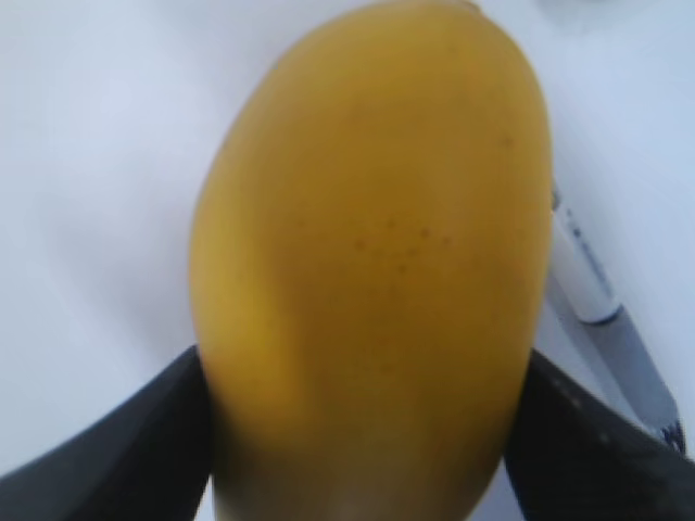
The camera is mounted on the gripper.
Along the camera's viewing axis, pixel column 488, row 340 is 83 mm out.
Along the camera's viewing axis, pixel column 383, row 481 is 85 mm out.
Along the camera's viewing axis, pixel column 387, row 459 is 83 mm out.
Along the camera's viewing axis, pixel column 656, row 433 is 156 mm out.
